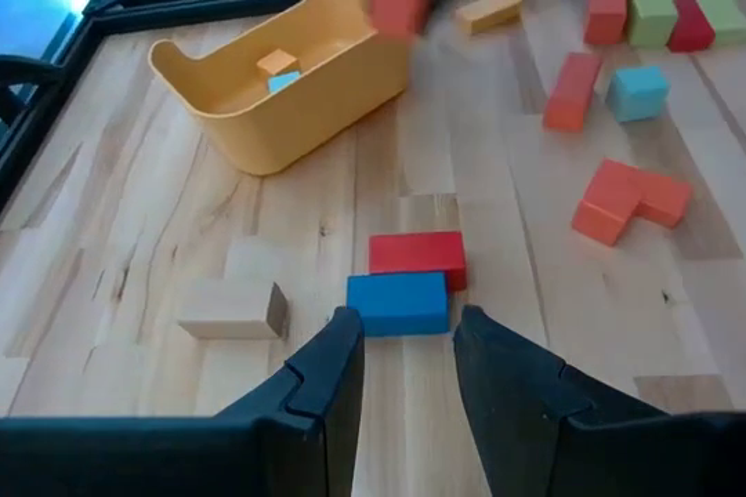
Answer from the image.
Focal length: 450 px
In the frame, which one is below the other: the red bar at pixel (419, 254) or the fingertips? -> The fingertips appear below the red bar at pixel (419, 254) in the frame.
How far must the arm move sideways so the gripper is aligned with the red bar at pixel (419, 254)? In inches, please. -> Roughly 0.9 in to the right.
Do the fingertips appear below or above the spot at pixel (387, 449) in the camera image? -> In the camera image, the fingertips are above the spot at pixel (387, 449).
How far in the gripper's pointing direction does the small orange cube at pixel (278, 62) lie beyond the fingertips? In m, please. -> Approx. 0.348 m.
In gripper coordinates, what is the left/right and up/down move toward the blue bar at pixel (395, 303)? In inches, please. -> Move 0.3 in to the right and 2.5 in down.
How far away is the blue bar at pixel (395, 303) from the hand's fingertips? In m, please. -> I estimate 0.157 m.
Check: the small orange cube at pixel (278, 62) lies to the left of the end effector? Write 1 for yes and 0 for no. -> 1
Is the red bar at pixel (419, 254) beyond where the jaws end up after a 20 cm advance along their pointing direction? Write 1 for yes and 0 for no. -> 0
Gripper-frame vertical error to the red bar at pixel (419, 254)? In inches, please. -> The up/down move of the end effector in its own frame that lines it up with the red bar at pixel (419, 254) is 1.6 in down.
